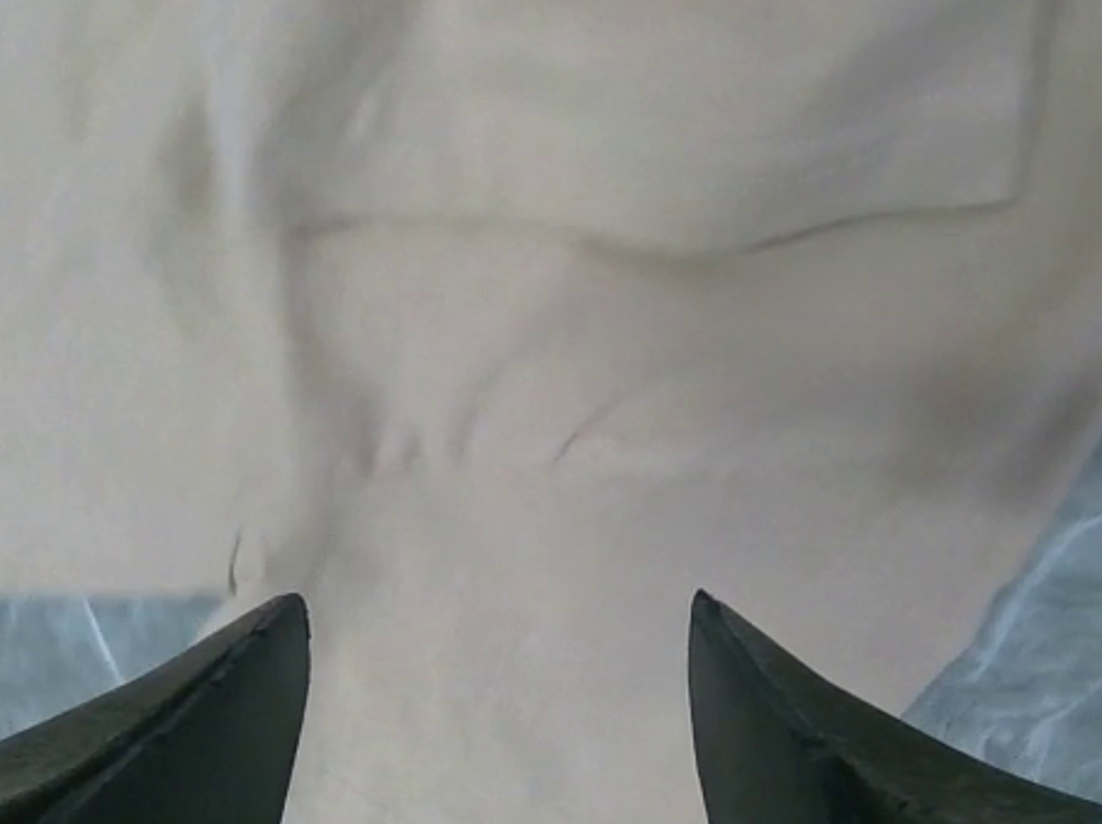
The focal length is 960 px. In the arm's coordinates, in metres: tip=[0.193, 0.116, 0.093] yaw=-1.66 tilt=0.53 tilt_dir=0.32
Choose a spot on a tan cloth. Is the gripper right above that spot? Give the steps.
Tan cloth: pixel (429, 275)
Going straight down, the gripper lands at: (591, 443)
Offset right in the image ~ -0.038 m
Offset up in the image ~ 0.038 m
Image right, in the arm's axes = (cos(yaw), sin(yaw)) = (cos(-1.66), sin(-1.66)) = (-0.089, -0.996)
Image up, in the arm's axes = (-sin(yaw), cos(yaw)) = (0.996, -0.089)
Move = offset right * image right + offset up * image up = -0.038 * (-0.089, -0.996) + 0.038 * (0.996, -0.089) = (0.041, 0.034) m
Target = tip + move = (0.193, 0.116) + (0.041, 0.034) = (0.234, 0.150) m
Length of the move = sqrt(0.041**2 + 0.034**2) = 0.053 m
Lined up (within 0.02 m)? 0.053 >= 0.02, so no
